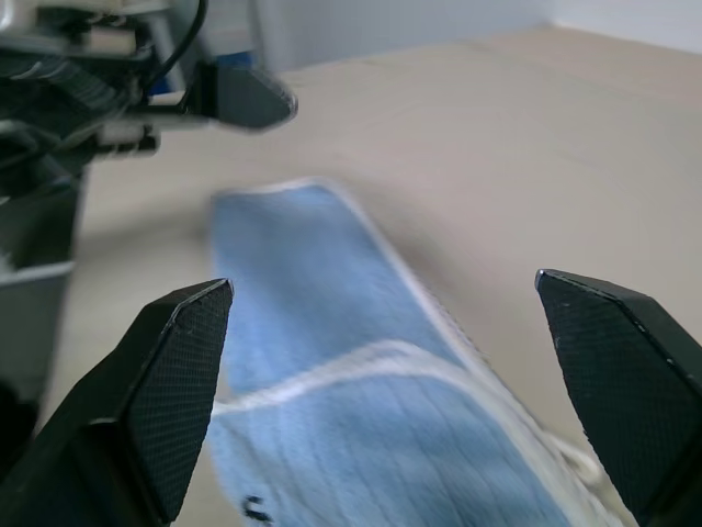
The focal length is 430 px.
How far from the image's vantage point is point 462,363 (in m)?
0.199

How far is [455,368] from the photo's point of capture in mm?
195

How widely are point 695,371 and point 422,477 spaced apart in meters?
0.118

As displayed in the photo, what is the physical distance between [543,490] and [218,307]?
0.132m

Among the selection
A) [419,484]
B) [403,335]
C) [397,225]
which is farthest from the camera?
[397,225]

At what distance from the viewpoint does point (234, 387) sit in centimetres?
20.2

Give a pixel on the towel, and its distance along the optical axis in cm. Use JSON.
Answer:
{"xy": [362, 384], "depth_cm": 19.2}

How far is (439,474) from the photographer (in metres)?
0.157

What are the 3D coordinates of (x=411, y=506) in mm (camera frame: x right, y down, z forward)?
(23, 85, 150)

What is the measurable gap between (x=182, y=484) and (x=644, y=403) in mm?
75

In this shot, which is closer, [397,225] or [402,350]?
[402,350]

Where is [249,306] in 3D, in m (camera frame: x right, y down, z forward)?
(-0.054, 0.025, 0.246)

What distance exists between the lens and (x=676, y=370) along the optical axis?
6.1cm

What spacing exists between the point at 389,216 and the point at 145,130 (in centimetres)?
16.4

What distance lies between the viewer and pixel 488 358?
202 mm

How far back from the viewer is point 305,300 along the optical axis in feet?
0.796

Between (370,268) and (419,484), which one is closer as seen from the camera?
(419,484)

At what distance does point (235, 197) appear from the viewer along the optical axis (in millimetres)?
354
